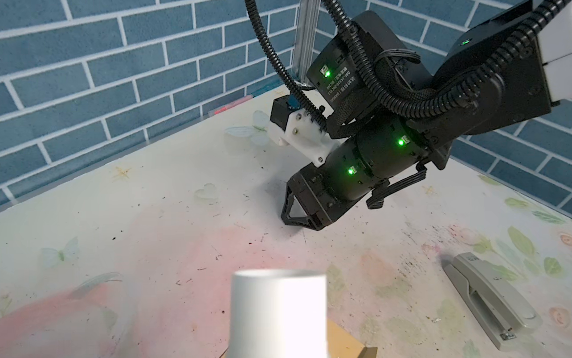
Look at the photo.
[request] I want to know how far pixel x=26, y=3 is from the camera.
[reply] approximately 35.4 cm
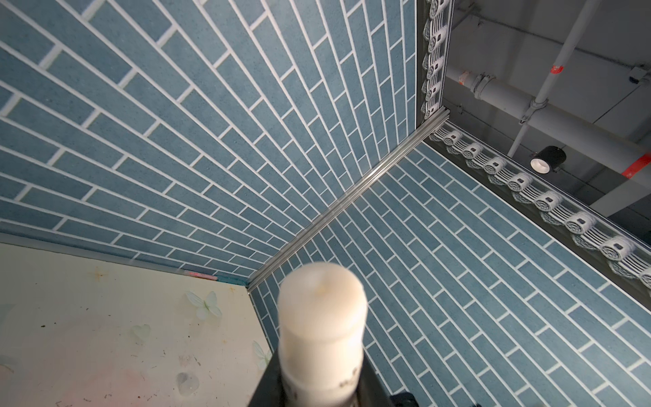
[request] I want to know how far pixel x=63, y=153 is from the camera.
[reply] approximately 35.6 cm
